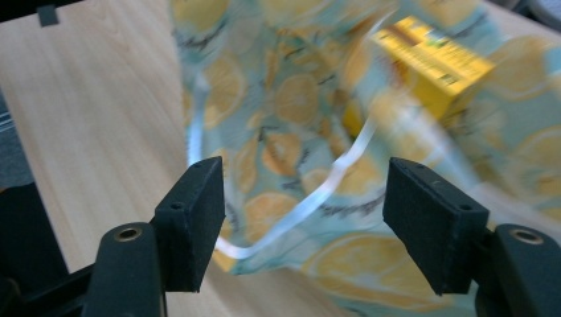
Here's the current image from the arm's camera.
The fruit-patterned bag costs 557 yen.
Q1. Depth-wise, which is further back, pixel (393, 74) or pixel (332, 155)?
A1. Pixel (332, 155)

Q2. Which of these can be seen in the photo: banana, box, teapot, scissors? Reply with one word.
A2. box

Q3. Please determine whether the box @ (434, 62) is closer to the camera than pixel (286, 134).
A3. Yes

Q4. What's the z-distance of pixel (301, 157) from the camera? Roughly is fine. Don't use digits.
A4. Twenty-four centimetres

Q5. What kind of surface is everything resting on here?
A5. a light wooden tabletop

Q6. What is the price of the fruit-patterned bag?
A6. 557 yen

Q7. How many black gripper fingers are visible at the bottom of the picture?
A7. There are two black gripper fingers.

